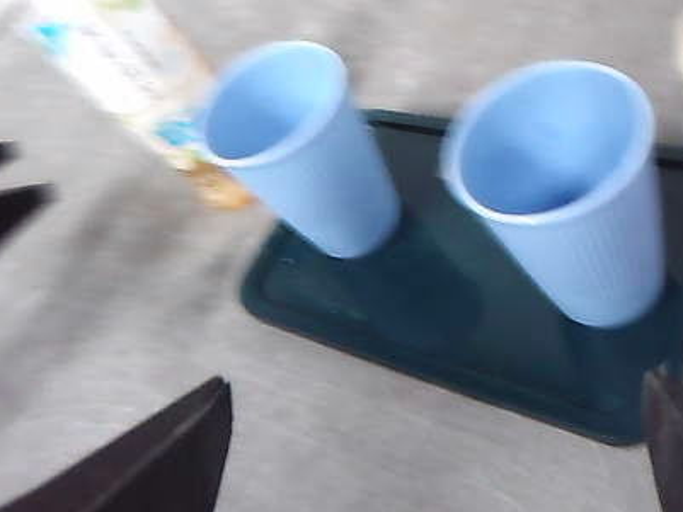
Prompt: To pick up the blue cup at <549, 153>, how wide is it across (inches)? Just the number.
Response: 3.0

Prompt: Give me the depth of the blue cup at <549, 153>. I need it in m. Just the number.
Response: 0.357

